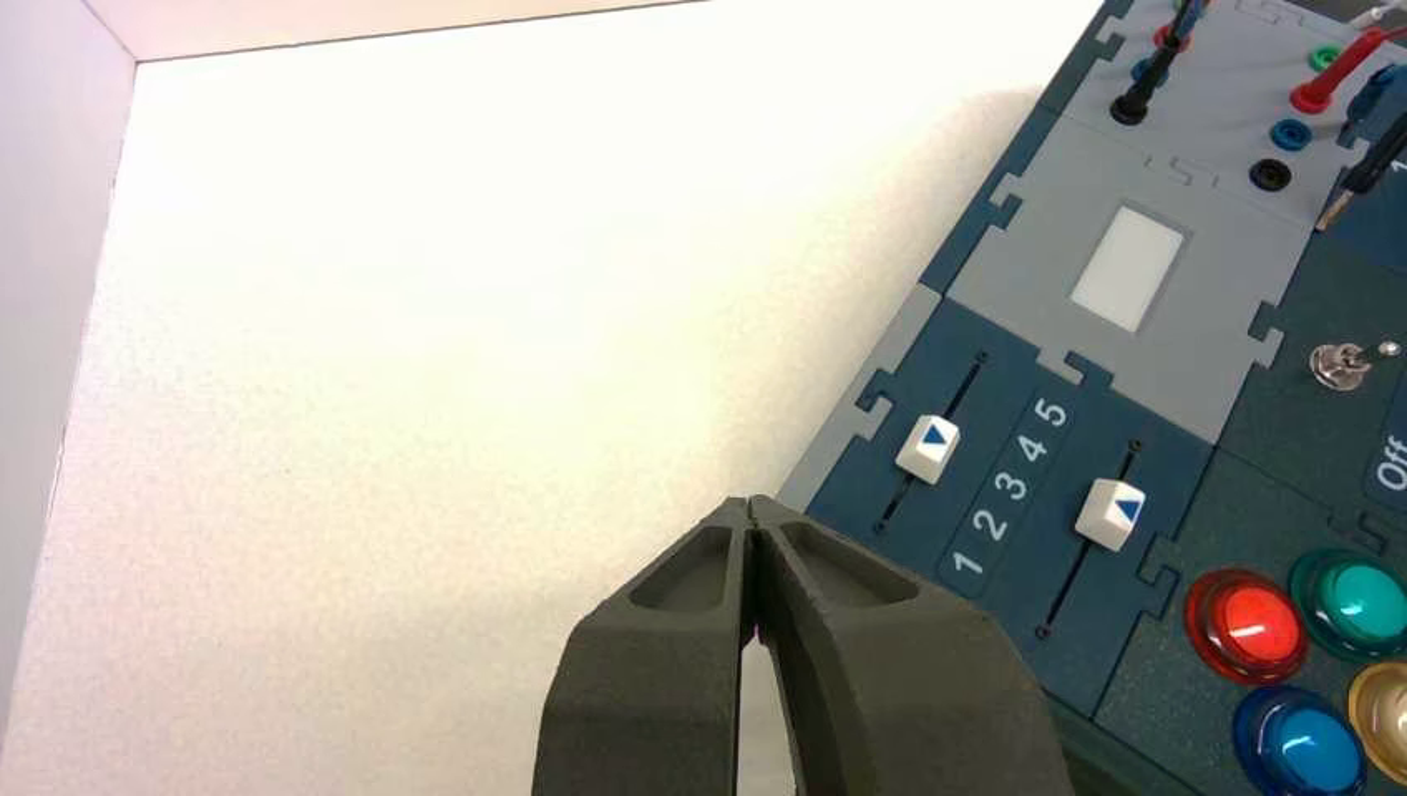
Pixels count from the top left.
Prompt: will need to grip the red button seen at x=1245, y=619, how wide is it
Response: roughly 2.9 cm

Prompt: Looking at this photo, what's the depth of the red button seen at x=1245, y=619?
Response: It's roughly 20.1 cm from the lens.

